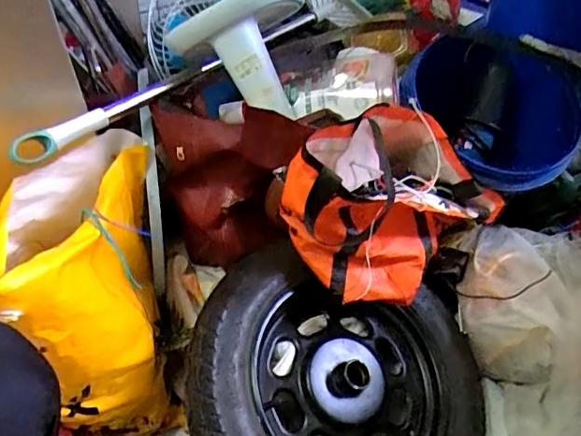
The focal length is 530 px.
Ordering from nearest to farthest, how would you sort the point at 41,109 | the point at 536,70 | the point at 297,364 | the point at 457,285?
the point at 41,109 → the point at 297,364 → the point at 457,285 → the point at 536,70

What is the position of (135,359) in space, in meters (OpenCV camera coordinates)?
(-0.184, 0.168, 0.624)

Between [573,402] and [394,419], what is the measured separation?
0.803 feet

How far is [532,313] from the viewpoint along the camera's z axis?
0.67 m

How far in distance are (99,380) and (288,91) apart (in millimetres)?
438

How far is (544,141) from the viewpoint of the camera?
830mm

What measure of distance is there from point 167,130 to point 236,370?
341mm

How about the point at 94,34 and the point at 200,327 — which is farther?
the point at 94,34

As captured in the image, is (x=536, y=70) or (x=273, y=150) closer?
(x=273, y=150)

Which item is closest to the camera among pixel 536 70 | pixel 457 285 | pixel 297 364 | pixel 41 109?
pixel 41 109

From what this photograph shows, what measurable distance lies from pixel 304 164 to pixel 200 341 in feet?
0.78

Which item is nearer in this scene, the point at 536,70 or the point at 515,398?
the point at 515,398

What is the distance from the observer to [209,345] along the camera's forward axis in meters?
0.60

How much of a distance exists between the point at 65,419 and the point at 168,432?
6.63 inches

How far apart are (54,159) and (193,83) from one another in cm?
20.0

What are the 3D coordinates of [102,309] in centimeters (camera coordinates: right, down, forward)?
(-19.9, 9.6, 55.6)

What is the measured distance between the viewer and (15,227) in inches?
23.48

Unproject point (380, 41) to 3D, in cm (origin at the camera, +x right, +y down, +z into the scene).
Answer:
(13.6, -26.7, 79.6)

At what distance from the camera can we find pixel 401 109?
66.3 cm

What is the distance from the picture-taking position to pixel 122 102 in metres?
0.63

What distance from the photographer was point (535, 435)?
28.28 inches

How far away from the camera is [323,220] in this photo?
58.6cm

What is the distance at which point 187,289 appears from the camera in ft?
2.44
